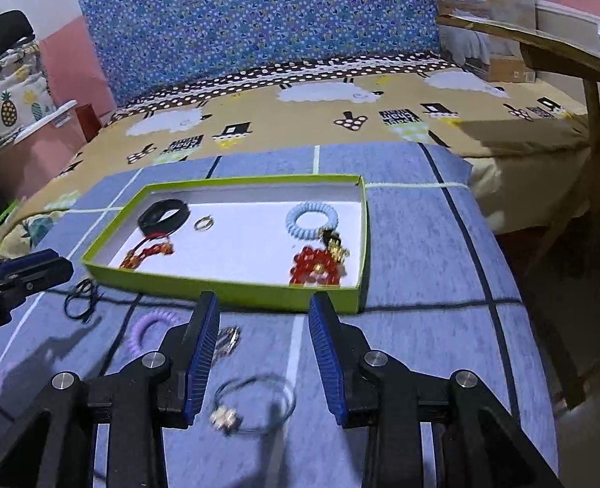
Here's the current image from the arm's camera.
I'd like the distance from the camera to the spot at pixel (350, 466).
approximately 0.147 m
What's nearer the camera in this picture, the spot at pixel (394, 165) or the spot at pixel (423, 86)?
the spot at pixel (394, 165)
I want to know how far the spot at pixel (126, 262) is from the camera.
approximately 0.294 m
Looking at this photo, what's the depth of the spot at pixel (56, 69)?
approximately 1.076 m
Which lies at the greater depth: the spot at pixel (409, 260) or the spot at pixel (102, 36)?
the spot at pixel (102, 36)
what is distance between the spot at pixel (350, 466) and the spot at pixel (56, 69)
approximately 1.944 m
